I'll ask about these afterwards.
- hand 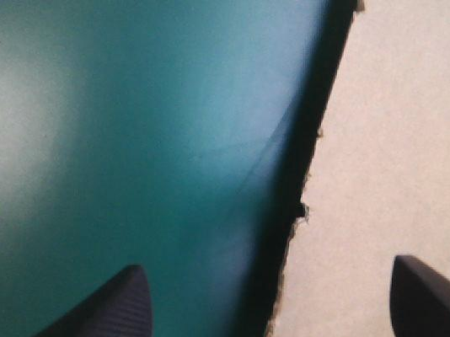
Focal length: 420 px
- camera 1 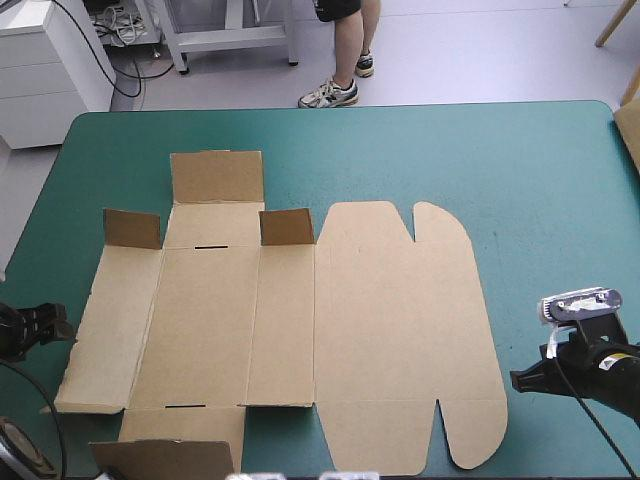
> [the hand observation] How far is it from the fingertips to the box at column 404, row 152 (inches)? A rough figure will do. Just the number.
4
